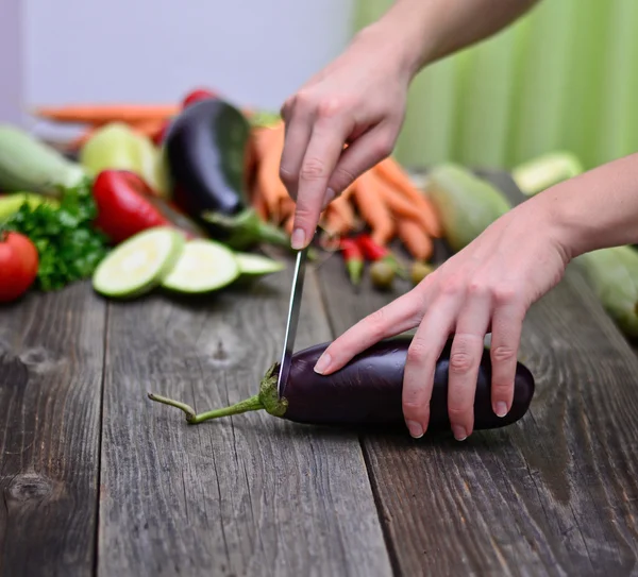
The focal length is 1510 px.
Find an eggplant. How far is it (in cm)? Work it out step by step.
Pixel: (369, 390)
Edge pixels: (149, 396), (532, 387)
Span in the image = sqrt((532 - 149)^2 + (396 - 387)^2) = 383 px
True span: about 22.8 cm
Distance = focal length * true span / span in the image = 1510 * 22.8 / 383 = 89.9 cm
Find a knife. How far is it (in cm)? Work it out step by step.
Pixel: (292, 319)
Edge pixels: (280, 397), (303, 249)
Span in the image = sqrt((303 - 280)^2 + (397 - 249)^2) = 150 px
True span: about 9.2 cm
Distance = focal length * true span / span in the image = 1510 * 9.2 / 150 = 92.6 cm
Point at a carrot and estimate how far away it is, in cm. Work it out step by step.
Pixel: (106, 113)
Edge pixels: (32, 113), (179, 111)
Span in the image = sqrt((179 - 32)^2 + (113 - 111)^2) = 147 px
True span: about 14.8 cm
Distance = focal length * true span / span in the image = 1510 * 14.8 / 147 = 152.0 cm
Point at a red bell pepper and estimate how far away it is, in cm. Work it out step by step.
Pixel: (133, 207)
Edge pixels: (94, 191), (204, 235)
Span in the image = sqrt((204 - 94)^2 + (235 - 191)^2) = 118 px
True span: about 9.4 cm
Distance = focal length * true span / span in the image = 1510 * 9.4 / 118 = 120.3 cm
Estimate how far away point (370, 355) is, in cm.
90.0
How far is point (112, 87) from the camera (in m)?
2.021
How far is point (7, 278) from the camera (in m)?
1.075
